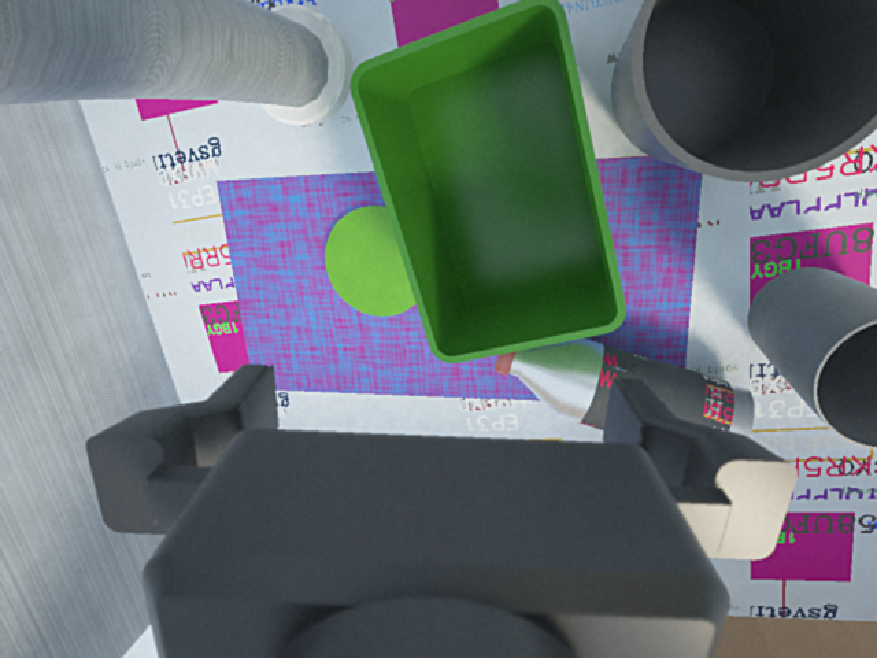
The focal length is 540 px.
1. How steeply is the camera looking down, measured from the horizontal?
68 degrees
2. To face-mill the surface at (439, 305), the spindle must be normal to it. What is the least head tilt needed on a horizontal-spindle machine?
0 degrees
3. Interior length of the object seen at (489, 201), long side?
7.6 inches
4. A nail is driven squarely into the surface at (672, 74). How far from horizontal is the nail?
90 degrees
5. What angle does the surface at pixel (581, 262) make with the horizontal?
0 degrees
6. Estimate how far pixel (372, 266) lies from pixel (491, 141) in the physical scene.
6.0 inches
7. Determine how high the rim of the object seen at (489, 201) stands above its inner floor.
4.7 inches
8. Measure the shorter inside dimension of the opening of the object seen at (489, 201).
4.9 inches
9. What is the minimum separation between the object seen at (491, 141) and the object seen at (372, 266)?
0.5 inches
